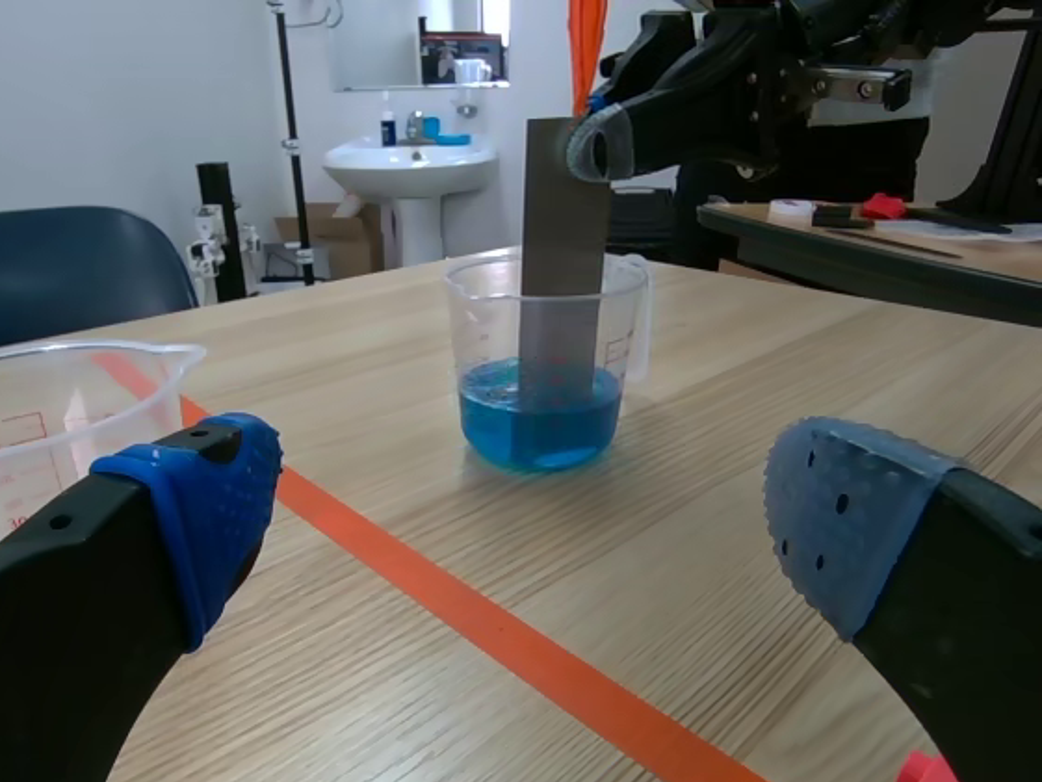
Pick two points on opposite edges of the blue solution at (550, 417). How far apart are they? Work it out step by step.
Actual span ~ 7.4 cm
Endpoints: (461, 408), (616, 425)
Span in the image = sqrt((616 - 461)**2 + (425 - 408)**2) = 156 px
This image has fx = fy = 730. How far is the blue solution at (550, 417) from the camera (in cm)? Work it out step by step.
Depth = focal length * actual span / span in the image = 730 * 7.4 / 156 = 34.6 cm
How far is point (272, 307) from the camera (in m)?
0.633
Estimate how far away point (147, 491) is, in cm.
9.2
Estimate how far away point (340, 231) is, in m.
2.514
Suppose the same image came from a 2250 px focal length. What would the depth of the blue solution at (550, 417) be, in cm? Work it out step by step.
Depth = focal length * actual span / span in the image = 2250 * 7.4 / 156 = 106.7 cm
